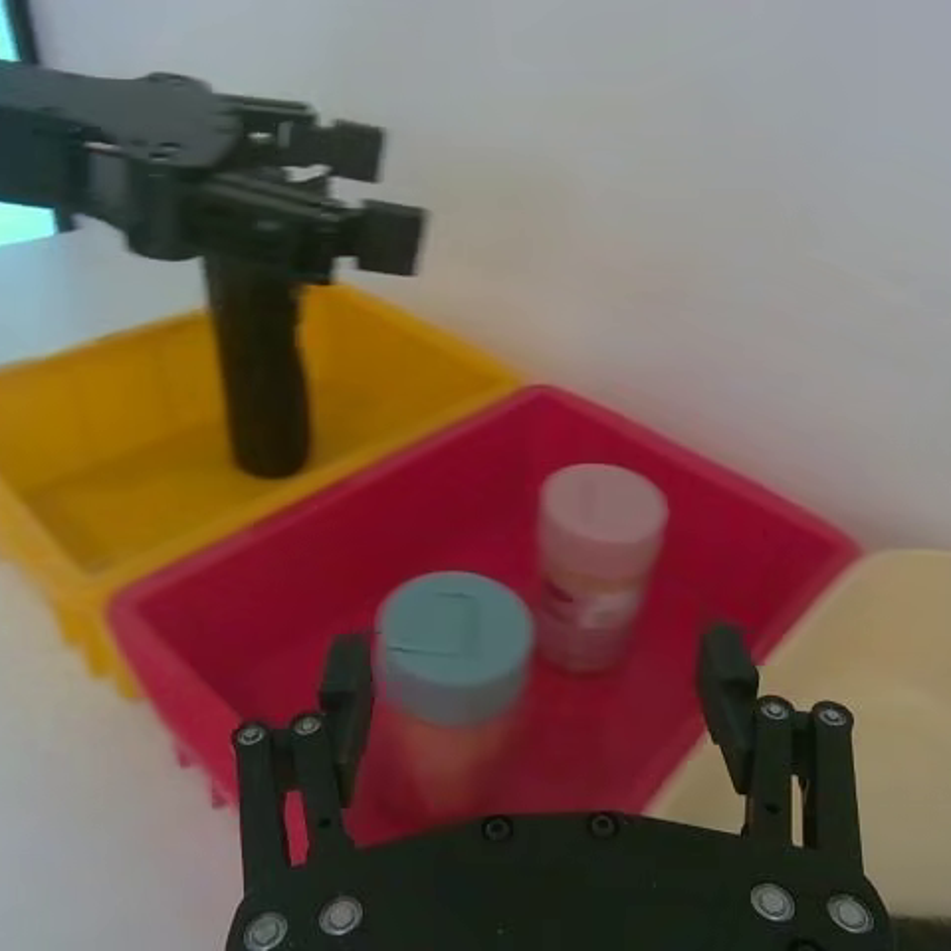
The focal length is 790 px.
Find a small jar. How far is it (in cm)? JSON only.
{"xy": [601, 529], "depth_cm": 29.8}
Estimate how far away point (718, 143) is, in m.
0.350
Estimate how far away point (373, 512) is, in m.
0.340
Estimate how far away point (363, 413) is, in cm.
49.1
